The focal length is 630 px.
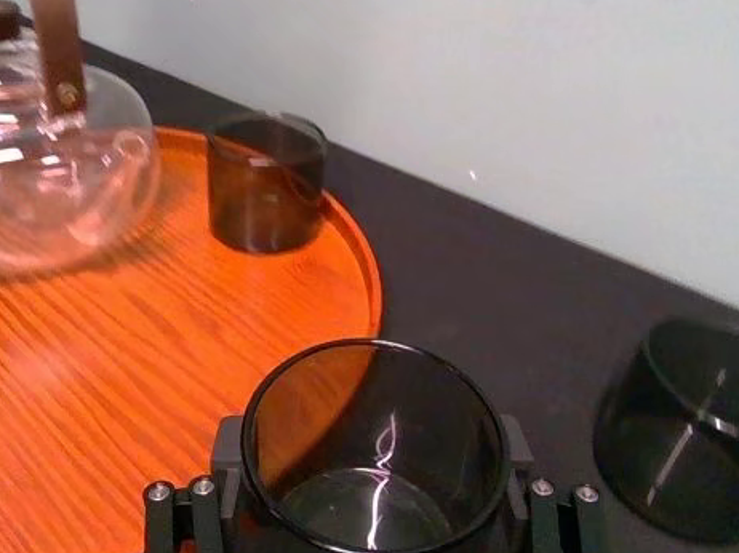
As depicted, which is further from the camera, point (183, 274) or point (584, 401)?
point (183, 274)

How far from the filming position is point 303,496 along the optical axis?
0.623 feet

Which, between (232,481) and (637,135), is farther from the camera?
(637,135)

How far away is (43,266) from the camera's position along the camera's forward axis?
302 millimetres

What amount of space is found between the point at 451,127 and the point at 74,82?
0.857 ft

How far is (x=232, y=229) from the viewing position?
35.2cm

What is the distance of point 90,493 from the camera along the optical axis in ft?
0.735

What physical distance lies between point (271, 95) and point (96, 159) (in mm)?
265

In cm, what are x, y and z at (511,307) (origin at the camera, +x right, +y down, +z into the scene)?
(7.8, 1.7, 35.1)

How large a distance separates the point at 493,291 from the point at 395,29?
208mm

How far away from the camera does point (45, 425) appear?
0.802 feet

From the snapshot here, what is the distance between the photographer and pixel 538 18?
1.260 feet

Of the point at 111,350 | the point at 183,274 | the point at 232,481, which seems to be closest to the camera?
the point at 232,481

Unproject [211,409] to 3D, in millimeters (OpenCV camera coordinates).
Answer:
(-65, 55, 262)

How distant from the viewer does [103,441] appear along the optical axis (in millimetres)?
242

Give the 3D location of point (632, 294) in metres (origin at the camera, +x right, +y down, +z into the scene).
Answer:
(0.154, 0.011, 0.375)

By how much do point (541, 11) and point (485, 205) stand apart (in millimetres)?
131

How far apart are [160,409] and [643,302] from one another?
272mm

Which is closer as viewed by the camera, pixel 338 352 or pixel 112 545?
pixel 338 352

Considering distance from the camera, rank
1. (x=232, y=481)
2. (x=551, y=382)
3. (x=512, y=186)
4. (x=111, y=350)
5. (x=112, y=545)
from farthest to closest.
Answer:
(x=512, y=186) > (x=551, y=382) > (x=111, y=350) > (x=112, y=545) > (x=232, y=481)

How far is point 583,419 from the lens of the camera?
28.8 centimetres

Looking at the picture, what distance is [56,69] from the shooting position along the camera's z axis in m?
0.266

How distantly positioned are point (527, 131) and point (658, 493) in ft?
0.824
